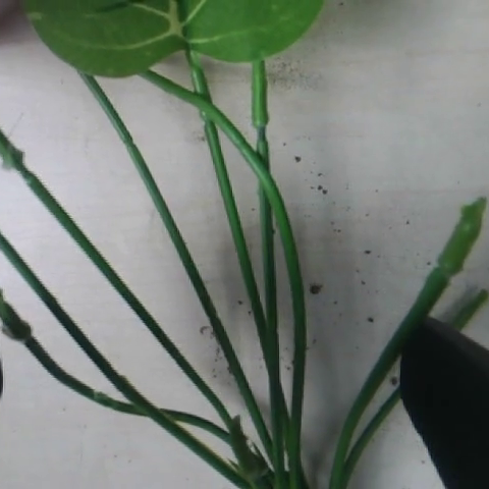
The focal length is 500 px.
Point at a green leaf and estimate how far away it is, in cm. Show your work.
Location: (109, 38)
Opposite edges: (41, 38), (297, 38)
Span in pixels = 297 - 41 = 256 px
Real span ≈ 5.7 cm
Distance = focal length * real span / span in pixels = 500 * 5.7 / 256 = 11.1 cm
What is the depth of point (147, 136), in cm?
17.1
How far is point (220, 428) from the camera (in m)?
0.180
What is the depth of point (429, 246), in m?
0.166
